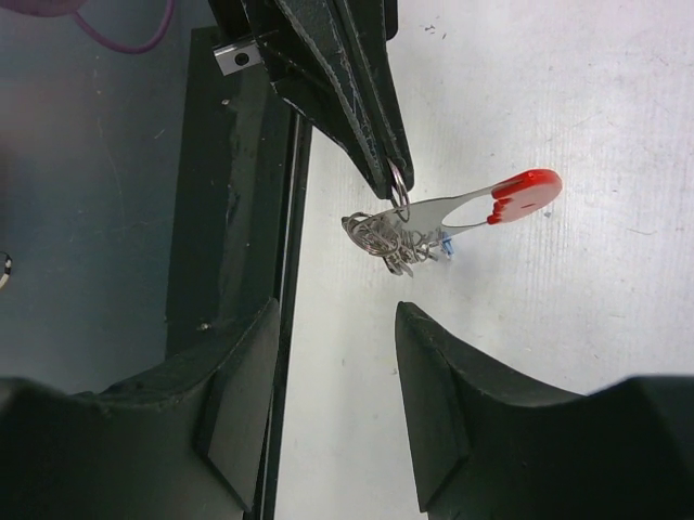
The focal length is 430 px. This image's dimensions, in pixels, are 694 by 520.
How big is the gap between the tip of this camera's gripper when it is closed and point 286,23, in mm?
109

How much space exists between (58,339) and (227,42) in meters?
0.516

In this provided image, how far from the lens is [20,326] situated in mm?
560

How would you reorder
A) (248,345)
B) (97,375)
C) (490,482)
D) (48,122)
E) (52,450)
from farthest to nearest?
(48,122)
(97,375)
(248,345)
(490,482)
(52,450)

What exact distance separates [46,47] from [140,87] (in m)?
0.180

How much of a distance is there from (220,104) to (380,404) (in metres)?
0.353

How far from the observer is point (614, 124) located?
339mm

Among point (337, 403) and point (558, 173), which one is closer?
point (558, 173)

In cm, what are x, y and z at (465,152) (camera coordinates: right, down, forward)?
(10.7, -9.4, 37.7)

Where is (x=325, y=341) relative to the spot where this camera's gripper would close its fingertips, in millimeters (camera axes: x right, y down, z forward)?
(-15, 62, 266)

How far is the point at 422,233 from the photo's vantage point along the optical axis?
17.2cm

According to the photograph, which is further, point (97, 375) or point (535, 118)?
point (97, 375)

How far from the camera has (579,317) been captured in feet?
1.125

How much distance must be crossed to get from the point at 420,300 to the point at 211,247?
0.230 metres

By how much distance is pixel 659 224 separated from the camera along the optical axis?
1.071 ft

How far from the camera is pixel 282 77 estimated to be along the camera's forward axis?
175 millimetres

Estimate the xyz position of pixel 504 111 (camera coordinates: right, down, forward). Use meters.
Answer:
(0.138, -0.128, 0.367)

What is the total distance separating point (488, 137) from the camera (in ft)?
1.217

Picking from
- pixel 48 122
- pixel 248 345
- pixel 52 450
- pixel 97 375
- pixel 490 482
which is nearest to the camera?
pixel 52 450

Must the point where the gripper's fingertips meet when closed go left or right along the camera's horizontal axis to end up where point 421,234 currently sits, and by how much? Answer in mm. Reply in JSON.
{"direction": "right", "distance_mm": 34}

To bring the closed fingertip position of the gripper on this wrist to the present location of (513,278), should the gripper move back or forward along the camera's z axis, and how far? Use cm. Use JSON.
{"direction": "forward", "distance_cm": 21.1}

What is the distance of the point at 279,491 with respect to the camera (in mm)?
428

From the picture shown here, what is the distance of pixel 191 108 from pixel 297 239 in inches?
7.81

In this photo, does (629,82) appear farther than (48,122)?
No

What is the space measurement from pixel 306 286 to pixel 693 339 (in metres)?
0.321

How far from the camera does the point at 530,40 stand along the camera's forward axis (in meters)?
0.362

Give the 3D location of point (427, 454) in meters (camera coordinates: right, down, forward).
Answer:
(0.019, 0.044, 0.095)
